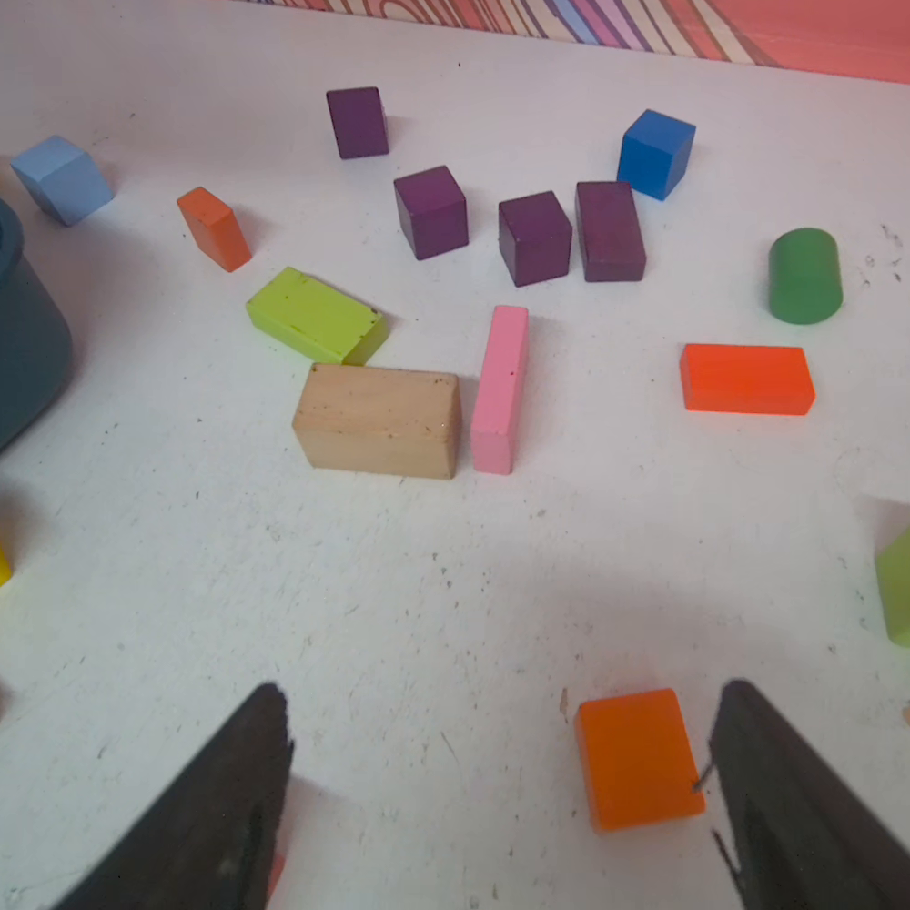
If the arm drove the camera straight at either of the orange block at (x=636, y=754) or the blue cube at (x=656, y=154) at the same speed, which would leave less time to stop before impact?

the orange block

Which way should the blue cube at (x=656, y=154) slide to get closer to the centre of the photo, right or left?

left

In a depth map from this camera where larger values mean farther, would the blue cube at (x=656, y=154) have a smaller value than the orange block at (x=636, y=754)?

no

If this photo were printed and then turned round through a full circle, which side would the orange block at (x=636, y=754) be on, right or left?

right

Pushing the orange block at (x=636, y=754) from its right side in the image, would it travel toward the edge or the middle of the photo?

the middle

